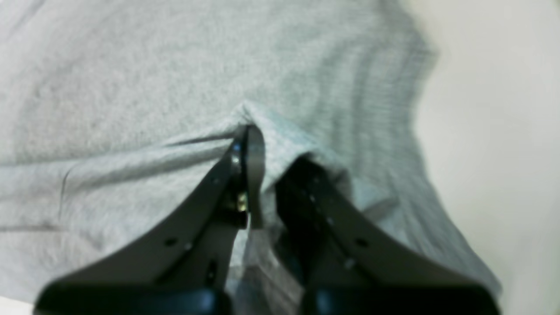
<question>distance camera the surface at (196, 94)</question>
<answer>Roughly 7.9 in.</answer>
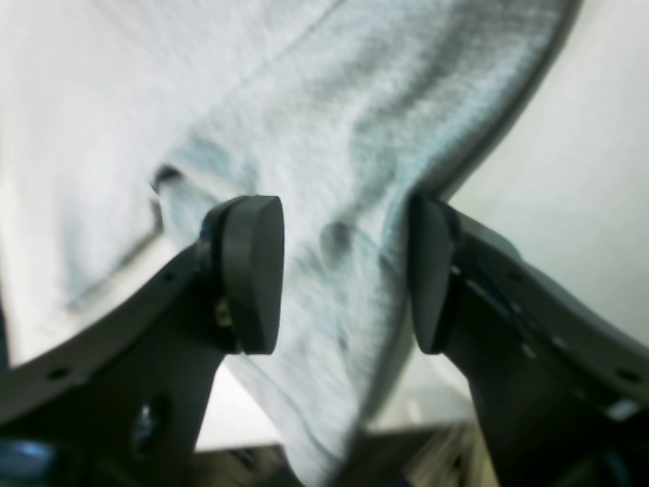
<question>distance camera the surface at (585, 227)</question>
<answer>Roughly 3.2 in.</answer>
